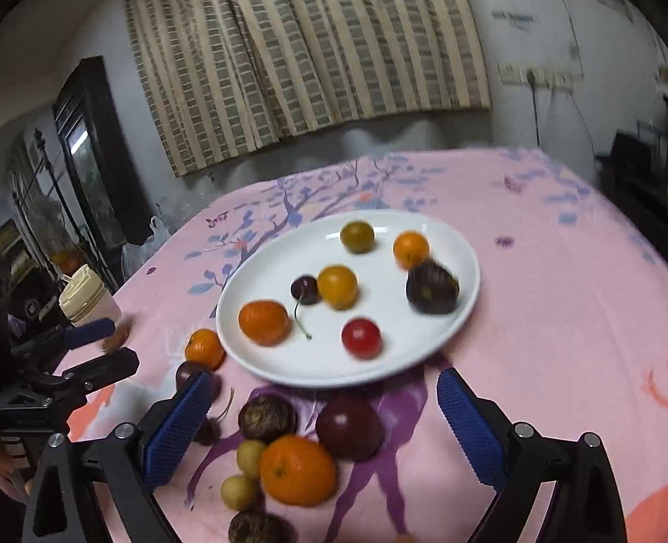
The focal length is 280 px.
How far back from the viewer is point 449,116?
0.883m

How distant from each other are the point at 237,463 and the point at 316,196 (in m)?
0.471

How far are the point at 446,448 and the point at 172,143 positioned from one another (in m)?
1.496

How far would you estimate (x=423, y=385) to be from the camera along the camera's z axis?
7.10 inches

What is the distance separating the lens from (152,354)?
284 millimetres

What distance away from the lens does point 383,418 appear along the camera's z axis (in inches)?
6.58

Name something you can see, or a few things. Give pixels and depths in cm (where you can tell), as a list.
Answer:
- wrinkled fruit (268, 419): 16.8 cm
- lidded jar (88, 301): 27.4 cm
- dark plum (350, 427): 13.8 cm
- white plate (269, 365)

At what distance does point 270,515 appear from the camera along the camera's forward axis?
124mm

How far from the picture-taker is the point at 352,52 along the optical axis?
0.750 m

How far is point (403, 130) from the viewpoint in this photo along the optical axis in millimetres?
962

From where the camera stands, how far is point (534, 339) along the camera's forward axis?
0.572 ft

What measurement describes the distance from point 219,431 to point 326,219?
0.282 meters

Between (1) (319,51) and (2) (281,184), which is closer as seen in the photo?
(2) (281,184)

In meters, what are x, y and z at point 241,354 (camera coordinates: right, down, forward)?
(-0.075, 0.067, 0.213)

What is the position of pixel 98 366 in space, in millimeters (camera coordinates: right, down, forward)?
(-136, 52, 114)

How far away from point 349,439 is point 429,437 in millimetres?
54

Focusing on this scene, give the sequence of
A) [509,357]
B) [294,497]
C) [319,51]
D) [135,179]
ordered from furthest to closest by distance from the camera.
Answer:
1. [135,179]
2. [319,51]
3. [509,357]
4. [294,497]

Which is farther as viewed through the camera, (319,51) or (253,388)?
(319,51)
